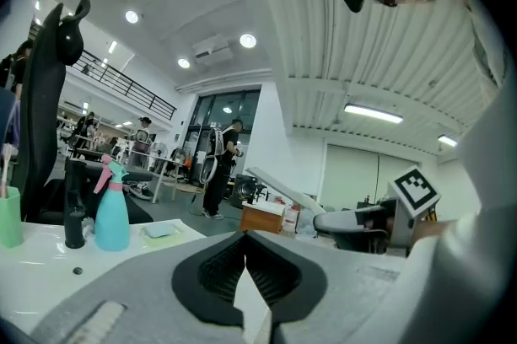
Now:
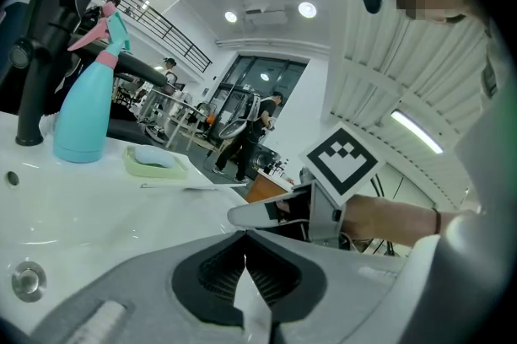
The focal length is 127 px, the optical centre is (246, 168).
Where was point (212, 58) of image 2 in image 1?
[176, 104]
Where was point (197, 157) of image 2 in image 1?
[184, 204]
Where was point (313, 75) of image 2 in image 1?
[268, 97]
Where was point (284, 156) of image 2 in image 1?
[265, 177]
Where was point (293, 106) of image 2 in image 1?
[260, 130]
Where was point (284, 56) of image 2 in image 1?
[239, 87]
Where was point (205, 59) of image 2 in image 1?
[169, 107]
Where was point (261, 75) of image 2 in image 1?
[224, 109]
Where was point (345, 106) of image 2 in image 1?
[303, 116]
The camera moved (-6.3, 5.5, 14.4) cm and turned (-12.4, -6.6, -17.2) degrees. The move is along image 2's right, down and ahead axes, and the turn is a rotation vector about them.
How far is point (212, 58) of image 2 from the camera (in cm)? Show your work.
Same point in image 1: (176, 104)
Lens distortion: too large to triangulate
Depth by eye: about 494.1 cm
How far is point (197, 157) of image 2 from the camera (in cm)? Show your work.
Same point in image 1: (184, 204)
Lens distortion: small
With the camera's turn undone = (184, 204) rotated by (12.4, 6.6, 17.2) degrees = (199, 159)
Parallax in x = 199 - 197 = 2 px, too small to triangulate
Depth by eye: about 232.2 cm
